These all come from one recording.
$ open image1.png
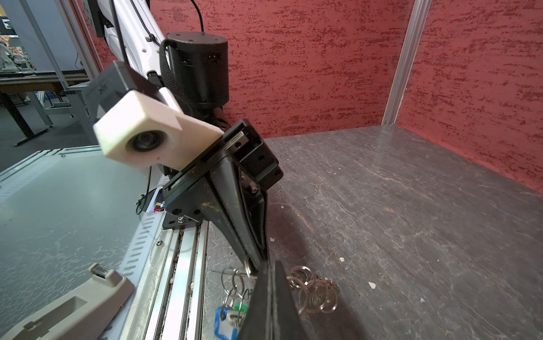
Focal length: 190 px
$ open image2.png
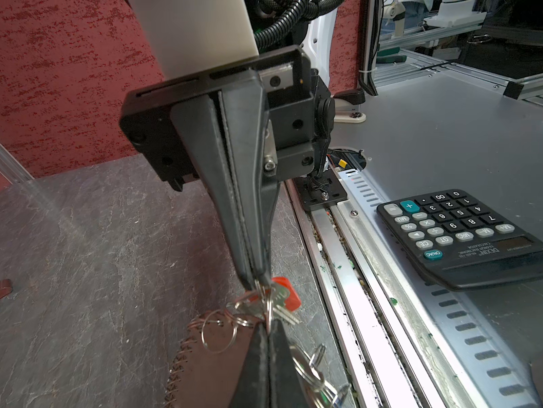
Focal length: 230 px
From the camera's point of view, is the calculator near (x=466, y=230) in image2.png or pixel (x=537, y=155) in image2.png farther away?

Pixel (x=537, y=155) in image2.png

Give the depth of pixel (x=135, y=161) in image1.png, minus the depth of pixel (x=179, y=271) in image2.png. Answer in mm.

-204 mm

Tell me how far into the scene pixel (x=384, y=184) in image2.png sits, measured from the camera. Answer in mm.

370 mm

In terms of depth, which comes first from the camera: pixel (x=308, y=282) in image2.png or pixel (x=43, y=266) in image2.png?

Pixel (x=308, y=282) in image2.png

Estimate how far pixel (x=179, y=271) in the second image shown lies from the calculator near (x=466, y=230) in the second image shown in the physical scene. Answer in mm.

353 mm

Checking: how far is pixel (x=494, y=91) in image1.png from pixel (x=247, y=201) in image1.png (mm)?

709 mm

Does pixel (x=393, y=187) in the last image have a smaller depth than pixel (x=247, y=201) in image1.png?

Nope

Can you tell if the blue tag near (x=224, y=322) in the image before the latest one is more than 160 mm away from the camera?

Yep

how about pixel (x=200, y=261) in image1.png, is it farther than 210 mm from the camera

Yep

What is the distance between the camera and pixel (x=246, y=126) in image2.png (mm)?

98 mm

